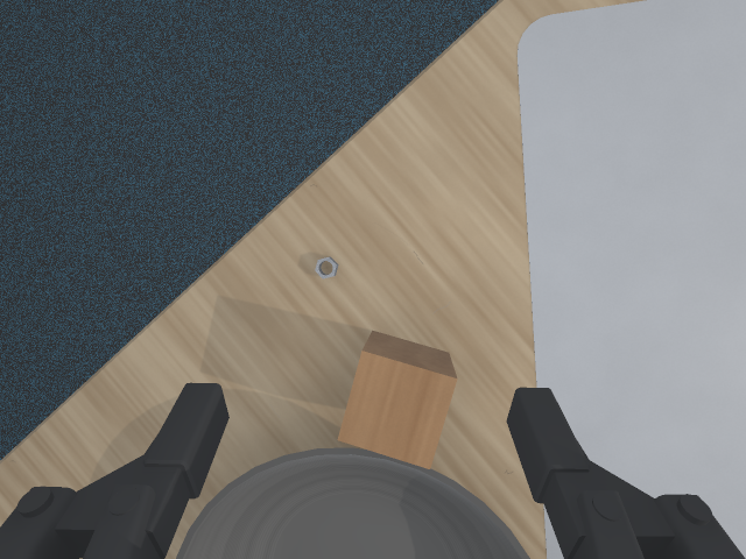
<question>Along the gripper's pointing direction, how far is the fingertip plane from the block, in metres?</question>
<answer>around 0.043 metres</answer>
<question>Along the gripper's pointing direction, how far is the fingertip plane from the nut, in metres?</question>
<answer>around 0.102 metres</answer>
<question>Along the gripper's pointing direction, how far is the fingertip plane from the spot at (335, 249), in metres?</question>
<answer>around 0.108 metres</answer>
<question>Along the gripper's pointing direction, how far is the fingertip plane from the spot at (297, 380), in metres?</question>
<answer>around 0.080 metres</answer>
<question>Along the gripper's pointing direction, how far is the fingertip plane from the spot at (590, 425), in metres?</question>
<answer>around 0.058 metres</answer>
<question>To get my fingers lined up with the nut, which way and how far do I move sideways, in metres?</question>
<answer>left by 0.025 metres</answer>
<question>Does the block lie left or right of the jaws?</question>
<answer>right</answer>
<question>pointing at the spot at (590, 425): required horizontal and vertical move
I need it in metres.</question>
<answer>right by 0.105 metres / down by 0.082 metres</answer>
